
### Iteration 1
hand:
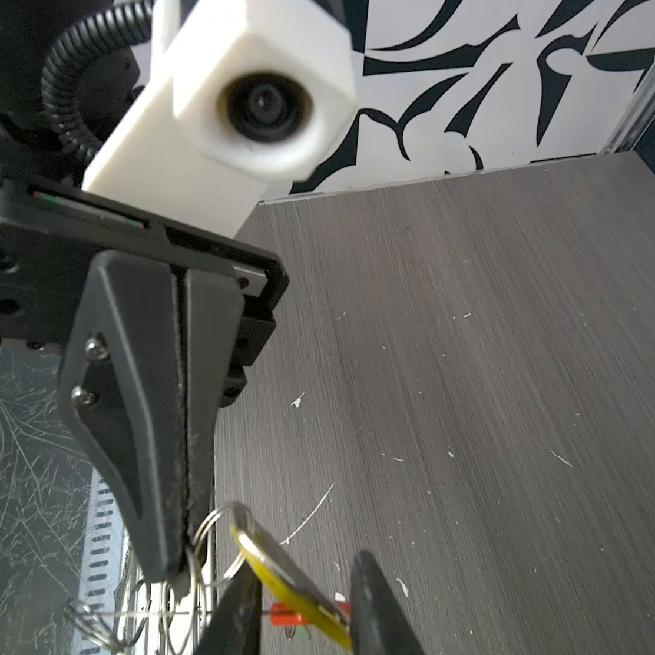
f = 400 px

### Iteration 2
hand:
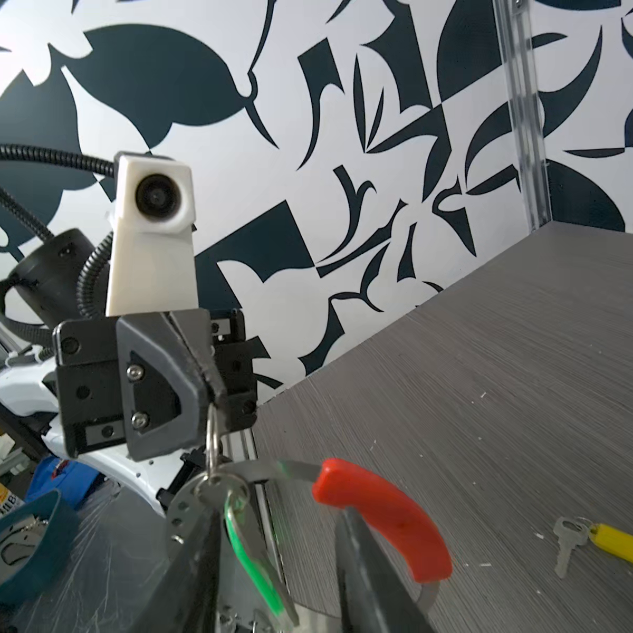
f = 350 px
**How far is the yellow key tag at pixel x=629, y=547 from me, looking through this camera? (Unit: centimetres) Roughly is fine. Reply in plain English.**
Maybe 30 cm.


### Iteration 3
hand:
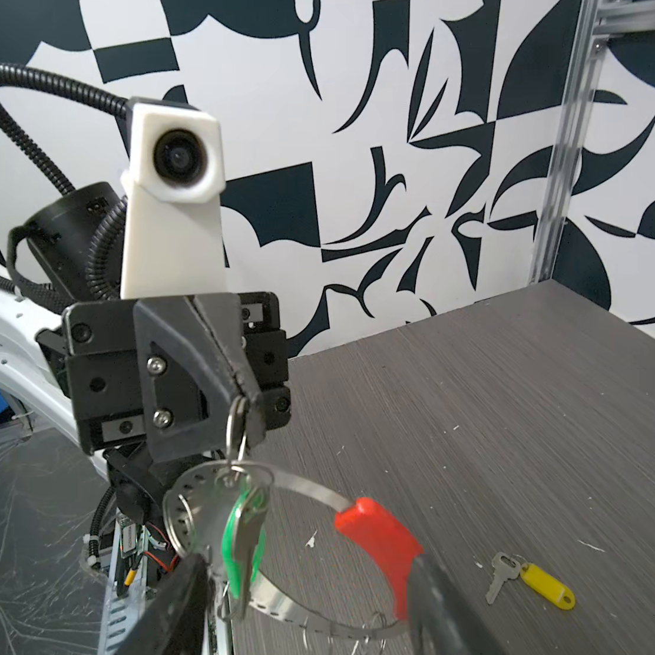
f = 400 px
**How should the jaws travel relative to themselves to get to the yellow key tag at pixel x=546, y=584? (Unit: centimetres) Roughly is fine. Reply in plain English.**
Travel 23 cm right, 28 cm down and 18 cm forward.

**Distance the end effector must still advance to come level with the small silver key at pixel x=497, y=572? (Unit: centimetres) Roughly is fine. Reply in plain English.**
20 cm.

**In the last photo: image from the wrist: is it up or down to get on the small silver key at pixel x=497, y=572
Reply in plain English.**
Nudge it down.


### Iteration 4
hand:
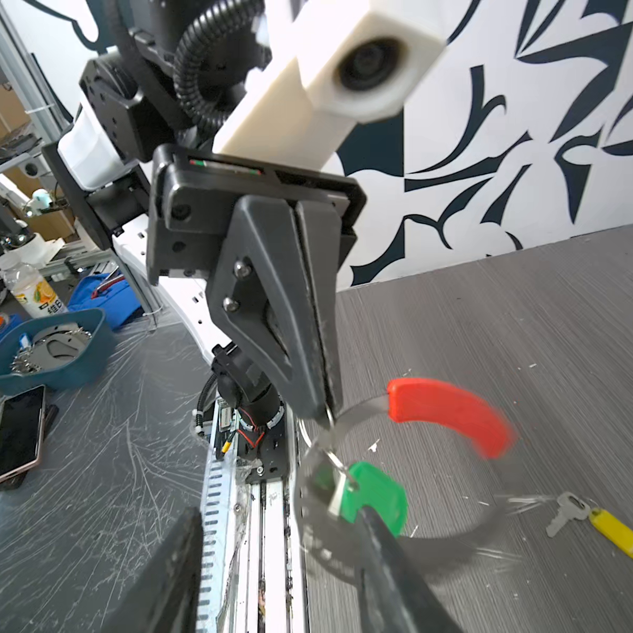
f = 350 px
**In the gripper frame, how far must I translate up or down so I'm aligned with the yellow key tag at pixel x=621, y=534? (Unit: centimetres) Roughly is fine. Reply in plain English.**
23 cm down in the wrist view.

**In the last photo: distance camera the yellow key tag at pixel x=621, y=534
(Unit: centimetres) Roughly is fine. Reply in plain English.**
It's roughly 34 cm from the lens.

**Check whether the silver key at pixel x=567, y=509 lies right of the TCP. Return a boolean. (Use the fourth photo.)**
true

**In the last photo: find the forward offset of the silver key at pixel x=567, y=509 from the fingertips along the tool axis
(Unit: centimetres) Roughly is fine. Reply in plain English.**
Close to 18 cm.

